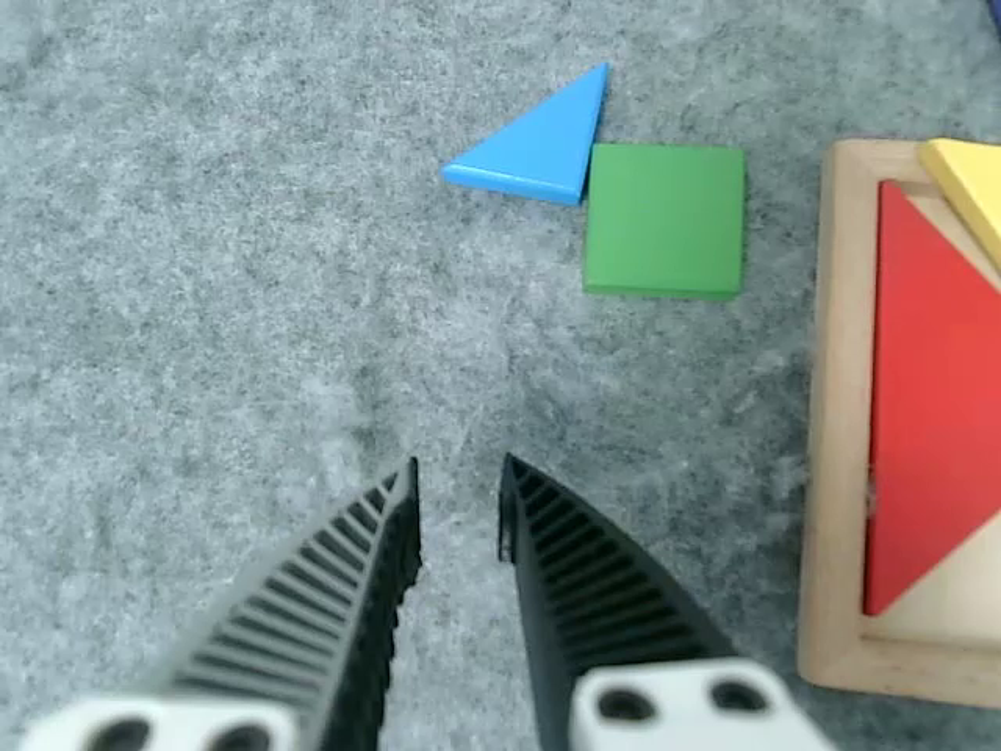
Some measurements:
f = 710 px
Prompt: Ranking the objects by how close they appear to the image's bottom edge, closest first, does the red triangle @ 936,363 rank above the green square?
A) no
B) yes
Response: B

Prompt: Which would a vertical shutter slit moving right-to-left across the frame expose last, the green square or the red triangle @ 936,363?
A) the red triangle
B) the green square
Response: B

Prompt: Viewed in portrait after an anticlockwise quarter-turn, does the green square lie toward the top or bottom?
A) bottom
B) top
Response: B

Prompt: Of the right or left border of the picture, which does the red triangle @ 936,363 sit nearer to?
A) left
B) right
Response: B

